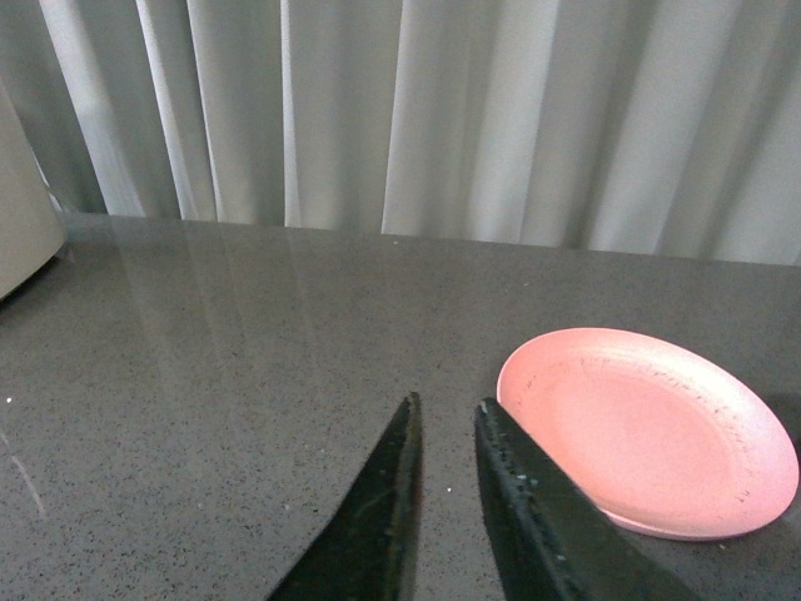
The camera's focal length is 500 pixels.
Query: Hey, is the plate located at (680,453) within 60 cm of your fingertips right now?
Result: yes
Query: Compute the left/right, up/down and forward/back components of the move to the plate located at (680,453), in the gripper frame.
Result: right: 21.4 cm, down: 22.7 cm, forward: 20.4 cm
